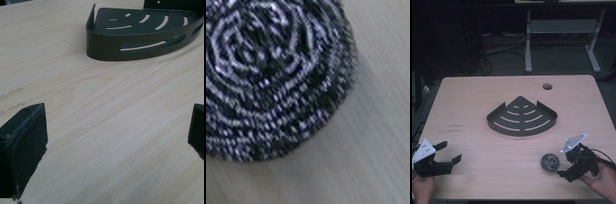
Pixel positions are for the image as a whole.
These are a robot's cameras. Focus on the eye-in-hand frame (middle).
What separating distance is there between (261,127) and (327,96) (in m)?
0.020

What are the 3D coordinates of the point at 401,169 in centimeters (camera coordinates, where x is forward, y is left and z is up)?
(15.1, -3.1, -2.3)

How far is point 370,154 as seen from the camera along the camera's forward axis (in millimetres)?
151

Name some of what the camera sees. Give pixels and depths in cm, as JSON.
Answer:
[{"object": "round steel-wool scourer", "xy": [253, 49], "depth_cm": 11.3}]

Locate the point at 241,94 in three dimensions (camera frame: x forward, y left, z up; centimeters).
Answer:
(11.2, 1.8, 0.2)

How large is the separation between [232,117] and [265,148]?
1.3 centimetres

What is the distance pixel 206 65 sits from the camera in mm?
112

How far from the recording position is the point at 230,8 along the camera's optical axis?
0.376ft

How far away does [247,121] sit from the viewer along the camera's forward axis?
0.112 metres

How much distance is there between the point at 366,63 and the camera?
6.25 inches

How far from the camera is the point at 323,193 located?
145mm

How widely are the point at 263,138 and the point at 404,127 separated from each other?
0.061m

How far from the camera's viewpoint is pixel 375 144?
0.498 ft

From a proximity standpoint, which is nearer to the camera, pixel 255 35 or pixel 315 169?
pixel 255 35

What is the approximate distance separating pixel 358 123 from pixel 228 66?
5.8 centimetres

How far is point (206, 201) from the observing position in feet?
0.450

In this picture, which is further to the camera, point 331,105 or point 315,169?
point 315,169
